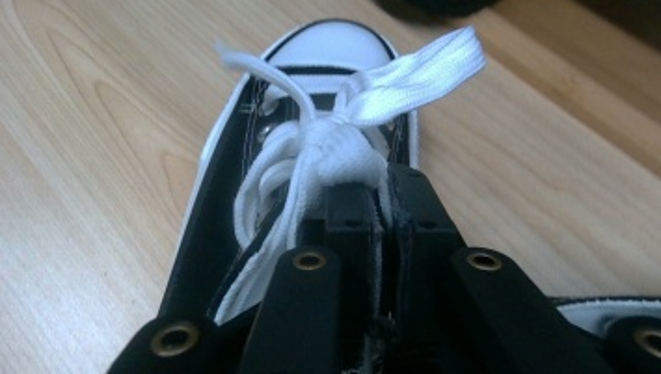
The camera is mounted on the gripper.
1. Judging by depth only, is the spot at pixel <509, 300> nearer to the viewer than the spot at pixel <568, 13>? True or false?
true
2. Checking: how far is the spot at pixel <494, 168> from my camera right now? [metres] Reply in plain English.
0.204 meters or so.
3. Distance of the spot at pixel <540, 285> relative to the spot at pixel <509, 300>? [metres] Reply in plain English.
I'd say 0.137 meters.
